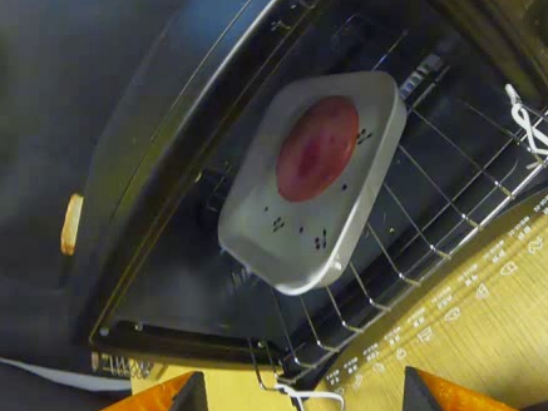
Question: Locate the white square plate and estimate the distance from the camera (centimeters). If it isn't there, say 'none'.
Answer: [319, 179], 22.6 cm

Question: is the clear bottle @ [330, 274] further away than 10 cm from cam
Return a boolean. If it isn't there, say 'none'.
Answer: none

